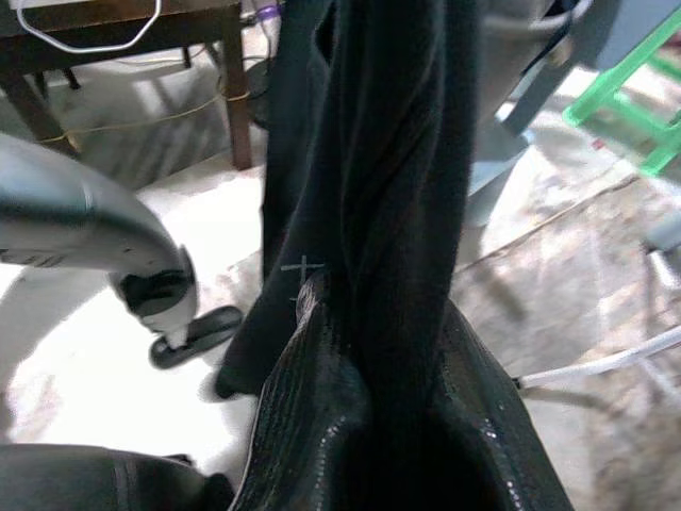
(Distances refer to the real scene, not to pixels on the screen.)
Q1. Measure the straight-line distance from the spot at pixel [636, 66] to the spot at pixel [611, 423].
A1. ~92.5cm

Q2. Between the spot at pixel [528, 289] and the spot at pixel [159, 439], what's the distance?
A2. ~85.7cm

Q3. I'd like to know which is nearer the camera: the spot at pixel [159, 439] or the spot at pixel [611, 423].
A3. the spot at pixel [159, 439]

